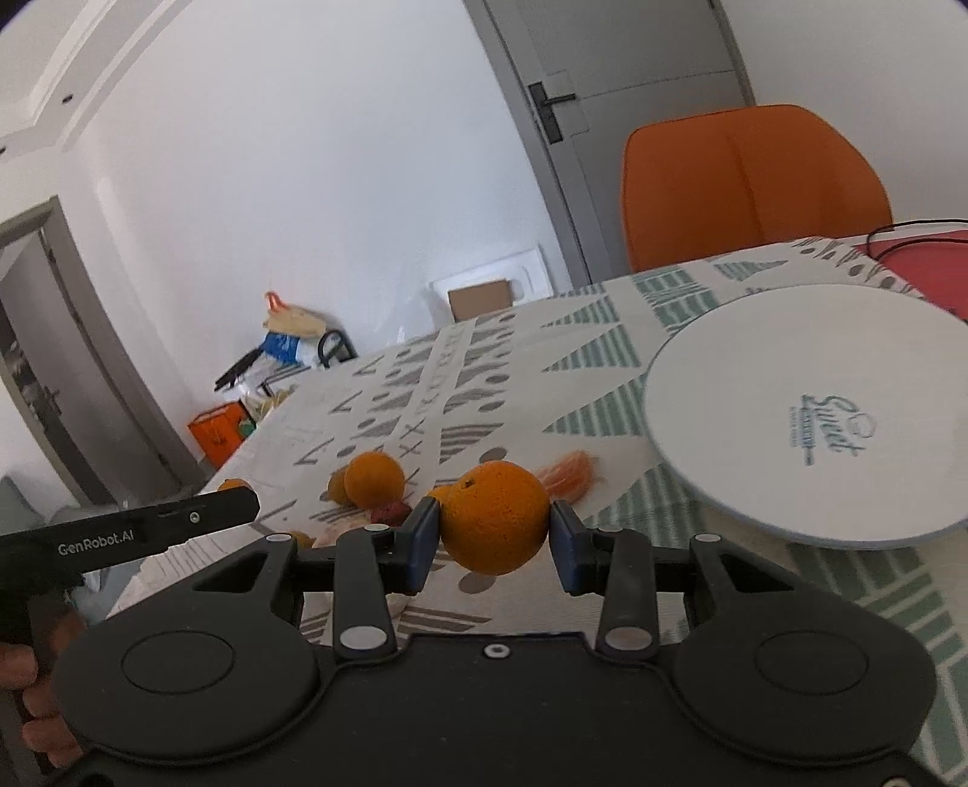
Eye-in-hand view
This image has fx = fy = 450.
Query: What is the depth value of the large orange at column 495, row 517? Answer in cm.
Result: 11.7 centimetres.
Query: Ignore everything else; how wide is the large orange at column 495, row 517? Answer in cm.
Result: Best guess: 3.3 centimetres.
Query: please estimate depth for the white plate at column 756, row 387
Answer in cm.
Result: The camera is 22.8 centimetres from the white plate at column 756, row 387.
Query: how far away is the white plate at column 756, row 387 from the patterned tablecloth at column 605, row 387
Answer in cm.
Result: About 10.2 centimetres apart.
